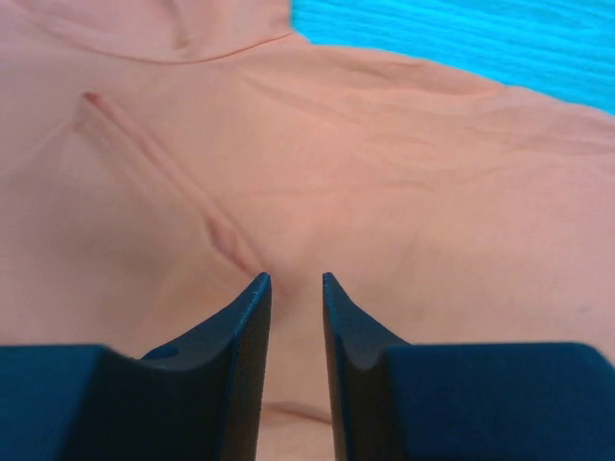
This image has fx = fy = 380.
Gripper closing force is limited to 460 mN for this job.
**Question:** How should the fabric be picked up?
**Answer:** Pinch a raised fold gently.

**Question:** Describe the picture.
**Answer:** A gripper's two dark fingers are over a creased peach-coloured cloth, with a bright blue surface showing at the top.

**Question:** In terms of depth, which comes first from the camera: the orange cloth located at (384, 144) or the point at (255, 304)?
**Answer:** The point at (255, 304).

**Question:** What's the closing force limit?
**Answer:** 460 mN

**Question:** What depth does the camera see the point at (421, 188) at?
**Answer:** Approx. 21.1 cm.

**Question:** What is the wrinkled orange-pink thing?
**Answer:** It looks like a piece of cloth with folds in it.

